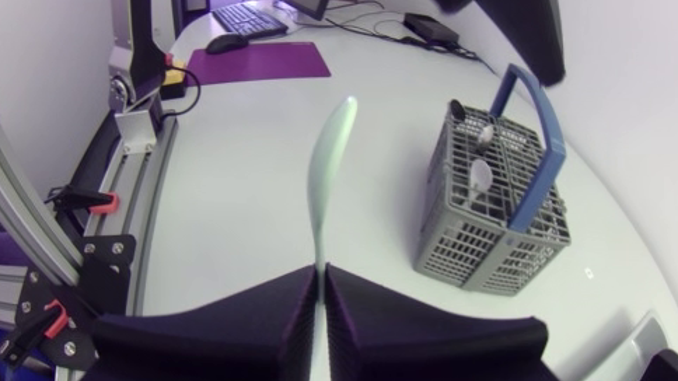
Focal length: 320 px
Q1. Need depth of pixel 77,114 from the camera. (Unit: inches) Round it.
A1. 56 inches.

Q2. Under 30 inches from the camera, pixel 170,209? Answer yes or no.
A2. Yes.

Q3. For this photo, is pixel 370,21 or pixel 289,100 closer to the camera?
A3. Pixel 289,100.

